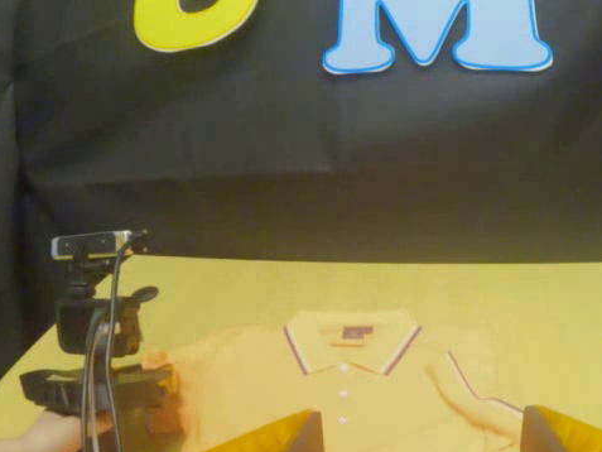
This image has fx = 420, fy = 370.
**Question:** Can you tell me whether point (374, 385) or point (282, 3) is closer to the camera? Return JSON.
**Answer:** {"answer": "point (374, 385)"}

**Question:** What distance separates point (283, 380) from the camera? [centimeters] Return JSON.
**Answer:** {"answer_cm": 43.8}

**Question:** Checking: how far is point (400, 225) from my camera right now? [centimeters] Return JSON.
**Answer:** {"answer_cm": 65.5}

**Question:** How far is point (169, 240) to point (283, 380)? [centimeters] Return JSON.
**Answer:** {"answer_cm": 47.8}

**Question:** Estimate depth: point (306, 368). [centimeters] Return JSON.
**Answer:** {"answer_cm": 45.4}

**Question:** which one closer to camera, point (582, 294) or point (169, 240)? Return JSON.
**Answer:** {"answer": "point (582, 294)"}

